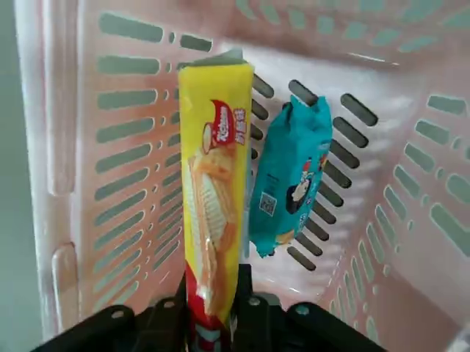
**Question:** Which would a tape measure from the camera show a bigger reading for, the teal packet seen at (294, 155) or the yellow packet seen at (214, 92)?
**Answer:** the teal packet

**Question:** To stack the teal packet seen at (294, 155) on top of the yellow packet seen at (214, 92), which way across the picture must the teal packet seen at (294, 155) be moved, left or right?
**Answer:** left

**Question:** With y measured upward from the image's bottom edge, is the y of the yellow packet seen at (214, 92) greater than the y of the teal packet seen at (294, 155)?
**Answer:** yes

**Question:** If I tell you to grab whichever is farther left in the image, which do you take, the teal packet seen at (294, 155) or the yellow packet seen at (214, 92)?
**Answer:** the yellow packet

**Question:** Should the operator aim the camera further right or left to push the pink slotted plastic basket seen at (379, 256) out of the frame sooner?
**Answer:** left

